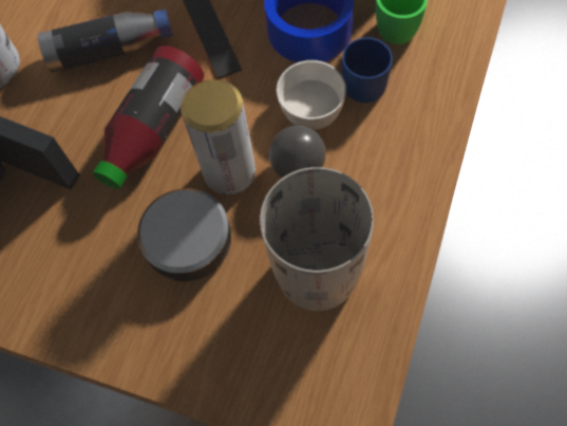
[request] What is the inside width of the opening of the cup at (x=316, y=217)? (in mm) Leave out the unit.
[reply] 87
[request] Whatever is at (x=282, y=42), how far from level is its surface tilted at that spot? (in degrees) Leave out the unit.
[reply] 90
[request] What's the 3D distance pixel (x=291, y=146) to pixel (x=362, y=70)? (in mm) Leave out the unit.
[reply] 148
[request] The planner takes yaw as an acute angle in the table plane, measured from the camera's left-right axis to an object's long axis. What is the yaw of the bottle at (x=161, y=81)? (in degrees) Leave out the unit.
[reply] 65
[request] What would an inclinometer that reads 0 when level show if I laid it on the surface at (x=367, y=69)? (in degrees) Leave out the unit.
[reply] 1
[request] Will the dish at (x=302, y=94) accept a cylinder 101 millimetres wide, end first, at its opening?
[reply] No.
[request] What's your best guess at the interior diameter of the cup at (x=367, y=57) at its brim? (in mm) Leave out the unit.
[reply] 48
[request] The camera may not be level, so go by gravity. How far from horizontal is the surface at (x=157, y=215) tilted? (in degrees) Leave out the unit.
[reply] 0
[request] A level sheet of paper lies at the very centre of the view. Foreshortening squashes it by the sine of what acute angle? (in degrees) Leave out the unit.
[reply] 66
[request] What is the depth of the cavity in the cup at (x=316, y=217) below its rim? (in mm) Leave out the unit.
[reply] 128
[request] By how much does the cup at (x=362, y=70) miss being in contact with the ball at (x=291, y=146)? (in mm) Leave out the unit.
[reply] 70
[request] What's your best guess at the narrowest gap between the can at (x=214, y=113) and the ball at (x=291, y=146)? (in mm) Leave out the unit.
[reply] 16
